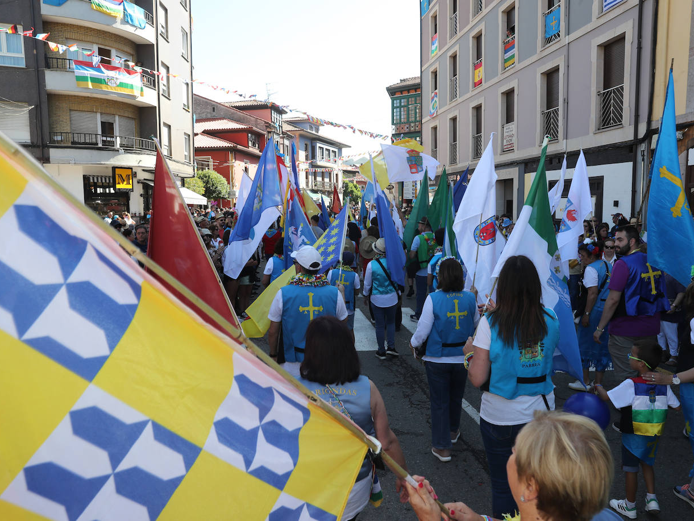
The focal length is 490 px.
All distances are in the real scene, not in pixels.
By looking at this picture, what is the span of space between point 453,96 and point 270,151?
18855mm

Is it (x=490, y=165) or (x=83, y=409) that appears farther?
(x=490, y=165)

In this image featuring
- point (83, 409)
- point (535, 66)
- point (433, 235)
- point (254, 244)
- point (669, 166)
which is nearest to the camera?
point (83, 409)

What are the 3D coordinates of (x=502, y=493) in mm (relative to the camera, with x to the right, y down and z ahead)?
(890, 1334, 2819)

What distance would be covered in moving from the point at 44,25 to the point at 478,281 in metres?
22.8

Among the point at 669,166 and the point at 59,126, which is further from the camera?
the point at 59,126

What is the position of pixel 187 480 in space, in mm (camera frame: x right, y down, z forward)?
(-399, 551, 1245)

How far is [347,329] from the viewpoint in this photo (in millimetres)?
2444

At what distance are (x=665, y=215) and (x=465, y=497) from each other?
2.80 m

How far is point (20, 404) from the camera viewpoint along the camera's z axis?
1.06 m

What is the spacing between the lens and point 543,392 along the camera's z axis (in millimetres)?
2753

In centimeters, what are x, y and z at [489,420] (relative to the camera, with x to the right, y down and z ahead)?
(82, 92, 283)

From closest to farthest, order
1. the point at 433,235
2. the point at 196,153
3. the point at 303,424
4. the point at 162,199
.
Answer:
1. the point at 303,424
2. the point at 162,199
3. the point at 433,235
4. the point at 196,153

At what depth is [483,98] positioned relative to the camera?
20.2 meters

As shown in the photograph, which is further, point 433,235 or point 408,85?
point 408,85

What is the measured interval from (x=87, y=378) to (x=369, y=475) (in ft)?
5.19

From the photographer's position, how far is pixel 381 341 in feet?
22.4

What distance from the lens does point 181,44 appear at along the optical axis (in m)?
26.8

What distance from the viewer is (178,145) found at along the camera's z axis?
1028 inches

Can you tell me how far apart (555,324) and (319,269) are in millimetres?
1949

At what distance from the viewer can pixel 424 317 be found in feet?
12.8

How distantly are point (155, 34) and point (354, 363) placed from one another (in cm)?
2498

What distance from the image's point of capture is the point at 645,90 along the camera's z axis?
1172 centimetres
